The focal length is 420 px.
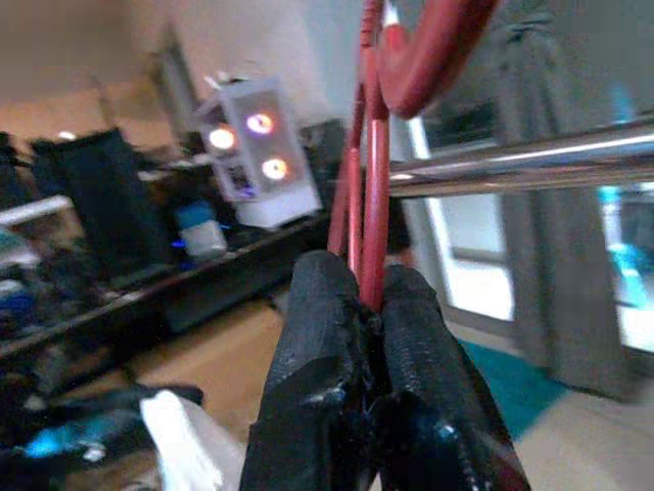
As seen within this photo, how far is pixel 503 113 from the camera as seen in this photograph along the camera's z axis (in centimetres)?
103.3

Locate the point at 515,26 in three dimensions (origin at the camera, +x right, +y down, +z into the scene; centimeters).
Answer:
(46.0, -50.9, 97.1)

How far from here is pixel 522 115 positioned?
0.997 metres

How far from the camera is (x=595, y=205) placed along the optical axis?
93.8 centimetres

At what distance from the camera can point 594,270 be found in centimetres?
97.1

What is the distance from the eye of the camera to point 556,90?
3.084 ft

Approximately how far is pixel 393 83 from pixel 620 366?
49.66 inches

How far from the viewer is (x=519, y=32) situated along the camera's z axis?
96.8cm

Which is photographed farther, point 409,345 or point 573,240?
point 573,240

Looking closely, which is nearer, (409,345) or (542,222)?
(409,345)

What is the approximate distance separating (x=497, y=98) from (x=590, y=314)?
23.34 inches

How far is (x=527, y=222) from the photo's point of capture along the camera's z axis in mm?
1055

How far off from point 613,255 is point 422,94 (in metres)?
1.118

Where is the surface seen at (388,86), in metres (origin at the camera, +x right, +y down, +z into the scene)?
(0.011, -0.027, 0.071)

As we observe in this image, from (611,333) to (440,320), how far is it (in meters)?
1.180

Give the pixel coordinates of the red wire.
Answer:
[369,152]

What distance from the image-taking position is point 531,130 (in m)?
0.984
